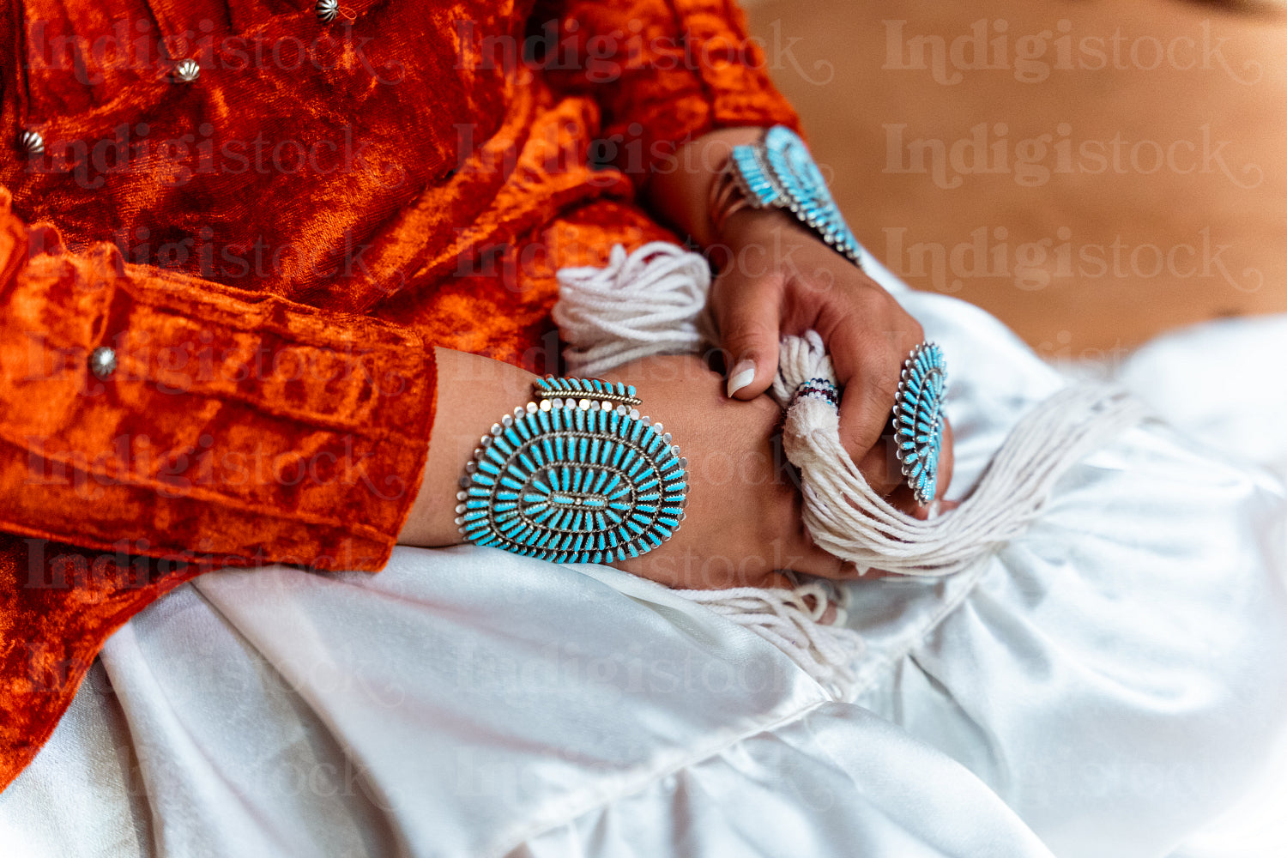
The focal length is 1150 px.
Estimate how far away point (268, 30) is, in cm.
38.5
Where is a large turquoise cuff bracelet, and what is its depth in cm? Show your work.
Location: (574, 477)
Opposite edges: (456, 495), (685, 464)
Size in the image = √((685 - 456)² + (495 - 464)²) = 231 px
Physical size ≈ 7.8 cm
Depth = focal length × physical size / size in the image = 1150 × 7.8 / 231 = 38.8 cm
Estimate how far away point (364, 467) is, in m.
0.355
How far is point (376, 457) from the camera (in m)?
0.357
